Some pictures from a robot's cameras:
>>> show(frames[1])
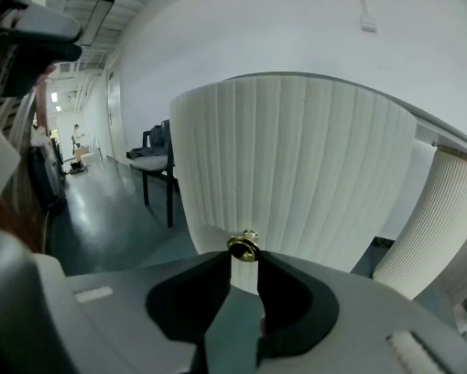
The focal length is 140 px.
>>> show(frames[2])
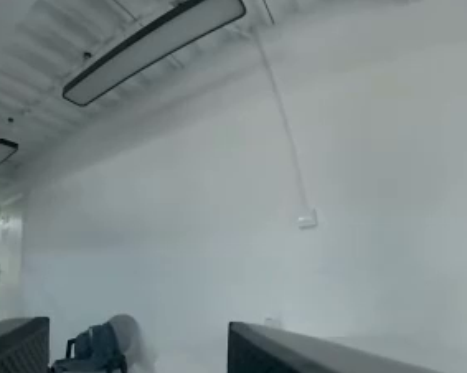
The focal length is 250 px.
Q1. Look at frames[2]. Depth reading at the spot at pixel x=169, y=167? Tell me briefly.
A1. It's about 1.577 m away.

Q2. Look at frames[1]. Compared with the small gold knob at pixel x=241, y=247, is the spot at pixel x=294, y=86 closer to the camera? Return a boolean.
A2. true

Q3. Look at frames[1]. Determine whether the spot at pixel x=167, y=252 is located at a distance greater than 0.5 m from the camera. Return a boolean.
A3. true

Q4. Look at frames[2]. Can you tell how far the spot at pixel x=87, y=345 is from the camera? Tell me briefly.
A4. 1.267 m or so.

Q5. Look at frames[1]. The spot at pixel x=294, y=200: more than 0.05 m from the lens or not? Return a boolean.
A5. true

